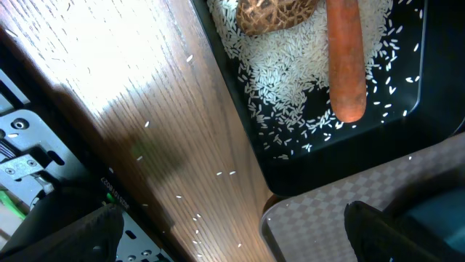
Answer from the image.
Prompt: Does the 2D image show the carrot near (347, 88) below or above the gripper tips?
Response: Above.

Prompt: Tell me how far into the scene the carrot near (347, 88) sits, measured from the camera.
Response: 18.9 cm.

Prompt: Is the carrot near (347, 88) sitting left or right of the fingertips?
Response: Right.

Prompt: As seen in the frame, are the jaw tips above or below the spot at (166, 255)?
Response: Above.

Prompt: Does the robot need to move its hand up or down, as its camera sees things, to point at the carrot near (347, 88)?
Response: Up.

